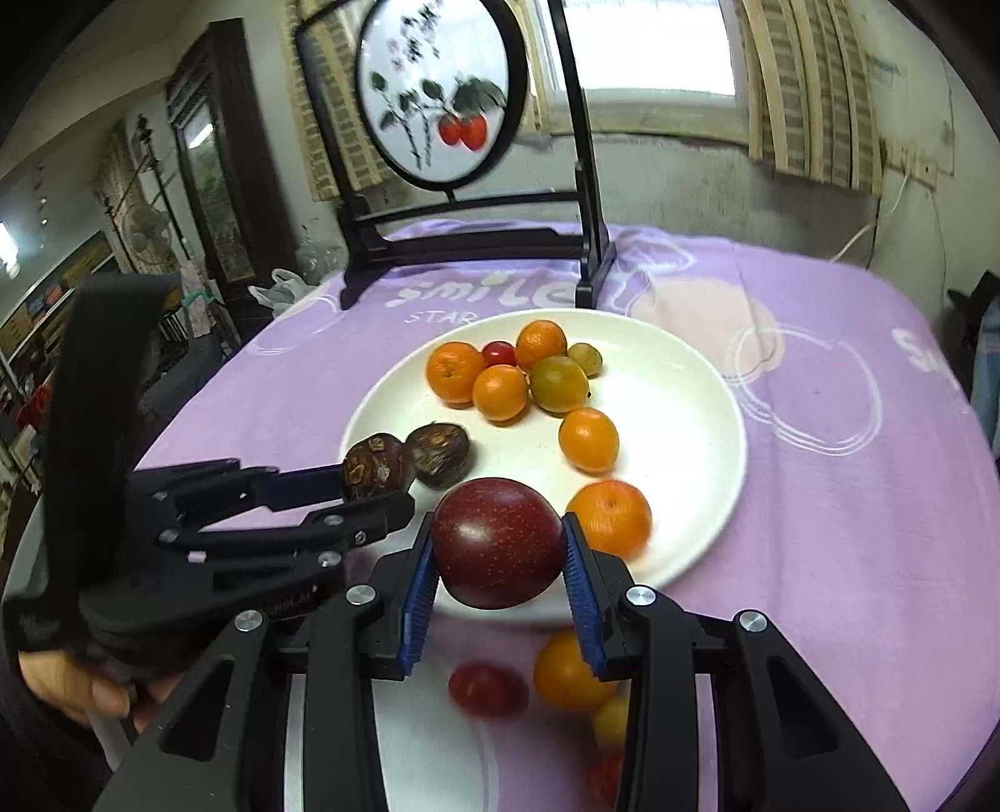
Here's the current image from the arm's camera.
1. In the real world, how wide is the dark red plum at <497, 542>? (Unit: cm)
approx. 3.5 cm
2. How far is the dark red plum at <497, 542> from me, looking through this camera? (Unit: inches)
approx. 3.7 in
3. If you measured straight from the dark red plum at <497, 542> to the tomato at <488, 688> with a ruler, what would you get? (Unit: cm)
approx. 9.3 cm
